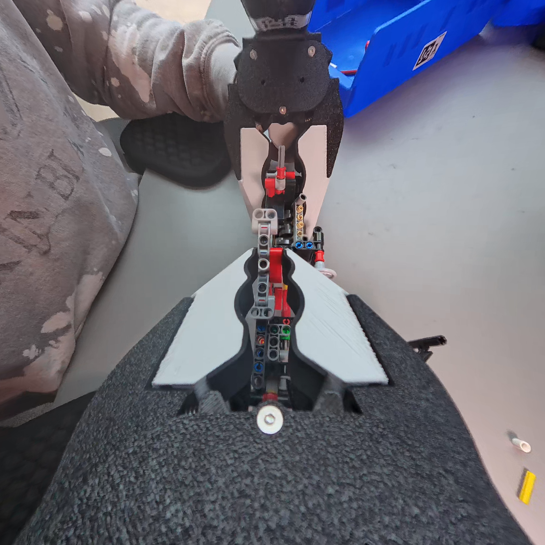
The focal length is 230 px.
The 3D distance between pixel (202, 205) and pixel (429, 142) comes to 31 cm.
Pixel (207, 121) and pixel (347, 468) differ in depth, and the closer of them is pixel (347, 468).
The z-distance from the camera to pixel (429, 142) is 30 cm.
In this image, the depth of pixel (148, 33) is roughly 28 cm.
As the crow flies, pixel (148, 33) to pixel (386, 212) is 36 cm.
